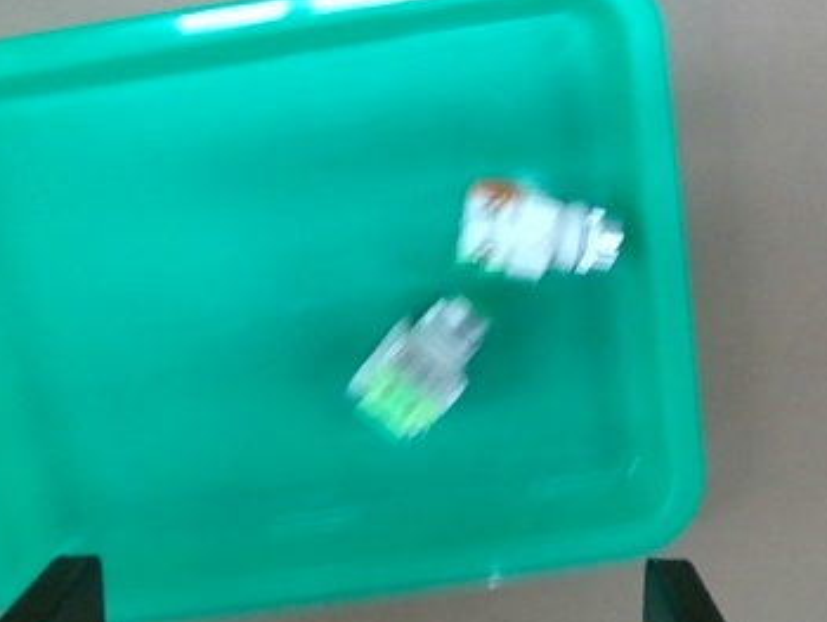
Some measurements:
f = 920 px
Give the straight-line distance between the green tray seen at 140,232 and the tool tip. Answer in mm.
Distance from the claw tips to the green tray seen at 140,232 is estimated at 271 mm.
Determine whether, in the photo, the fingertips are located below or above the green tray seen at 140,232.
The fingertips appear below the green tray seen at 140,232 in the photo.
